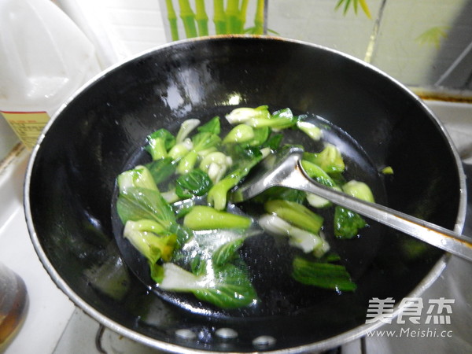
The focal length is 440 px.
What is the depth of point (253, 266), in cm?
31.8
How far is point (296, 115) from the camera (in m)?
0.40
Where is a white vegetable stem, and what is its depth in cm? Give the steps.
Position in the image: (293, 234)
Opposite edges: (259, 218), (326, 250)
Size in the image = √((326 - 259)² + (250 - 218)²) = 74 px
Actual size ≈ 5.6 cm
Depth = focal length · actual size / size in the image = 440 · 5.6 / 74 = 33.3 cm
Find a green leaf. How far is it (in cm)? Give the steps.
Position in the image: (212, 283)
Opposite edges: (156, 277), (255, 290)
Size in the image = √((255 - 156)² + (290 - 277)²) = 100 px
Actual size ≈ 6.9 cm
Depth = focal length · actual size / size in the image = 440 · 6.9 / 100 = 30.4 cm
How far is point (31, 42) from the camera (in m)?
0.37
